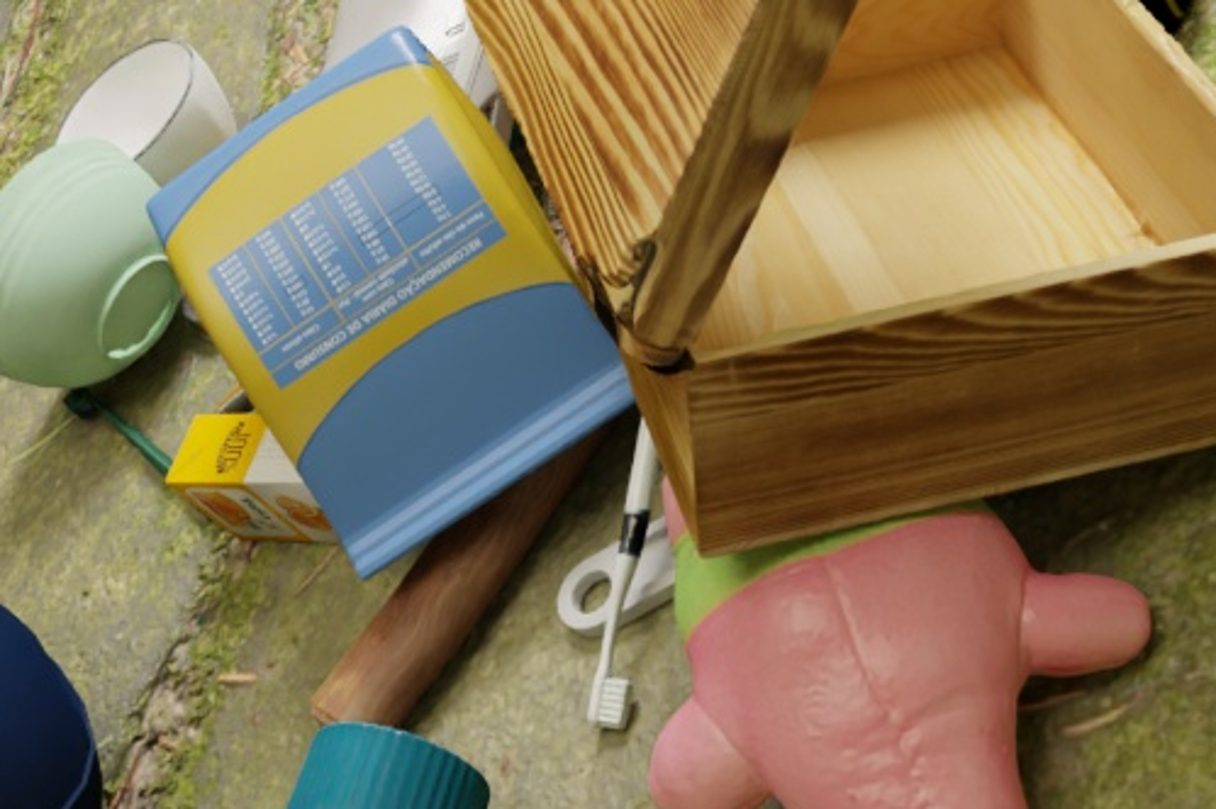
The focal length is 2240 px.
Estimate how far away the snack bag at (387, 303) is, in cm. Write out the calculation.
Edge pixels: (261, 114), (500, 495)
Actual span ≈ 20.5 cm
Span in pixels = √((500 - 261)² + (495 - 114)²) = 450 px
Depth = focal length × actual span / span in pixels = 2240 × 20.5 / 450 = 102.0 cm
